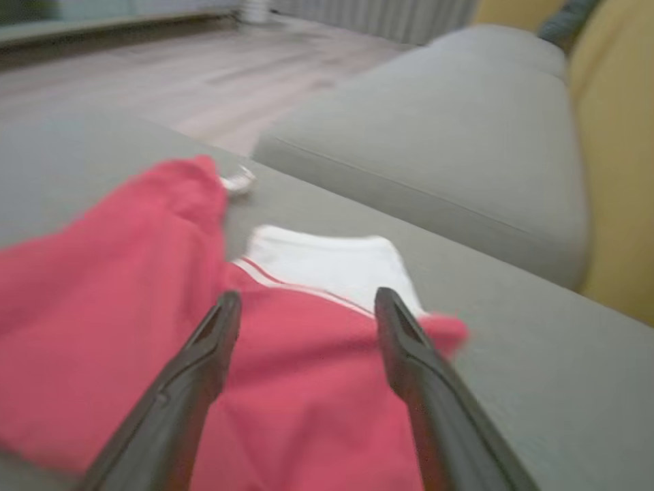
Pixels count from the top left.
From where this photo was taken, how far away is the red cloth near <71, 306>, in meters? Number only.

0.20

How much distance separates the camera from the spot at <405, 203>, in meters? Number only.

0.52

Please compute the straight-line distance between the spot at <354, 64> and the red cloth near <71, 306>. Measure in meters. Number only.

2.62

